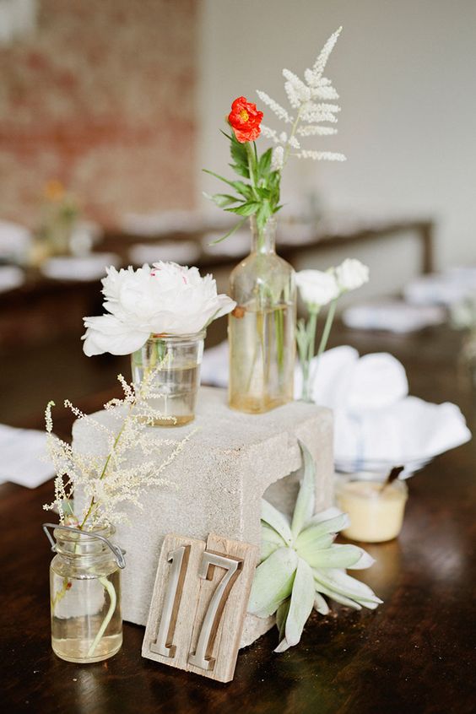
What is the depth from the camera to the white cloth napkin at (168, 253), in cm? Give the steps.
Edge pixels: (129, 253), (199, 253)
Actual size across the view ≈ 36.0 cm
Size in the image = 199 - 129 = 70 px
Focal length ≈ 820 px
Depth = focal length * actual size / size in the image = 820 * 36.0 / 70 = 421.7 cm
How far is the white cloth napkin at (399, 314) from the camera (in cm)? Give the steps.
Edge pixels: (342, 312), (444, 321)
Actual size across the view ≈ 36.8 cm
Size in the image = sqrt((444 - 342)^2 + (321 - 312)^2) = 102 px
Depth = focal length * actual size / size in the image = 820 * 36.8 / 102 = 295.8 cm
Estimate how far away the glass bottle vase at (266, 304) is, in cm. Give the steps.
Edge pixels: (270, 219), (263, 413)
Actual size across the view ≈ 25.5 cm
Size in the image = sqrt((270 - 263)^2 + (413 - 219)^2) = 194 px
Depth = focal length * actual size / size in the image = 820 * 25.5 / 194 = 107.8 cm
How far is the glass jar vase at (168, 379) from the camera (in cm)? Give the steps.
Edge pixels: (167, 335), (167, 426)
Actual size across the view ≈ 10.9 cm
Size in the image = 426 - 335 = 91 px
Depth = focal length * actual size / size in the image = 820 * 10.9 / 91 = 98.2 cm
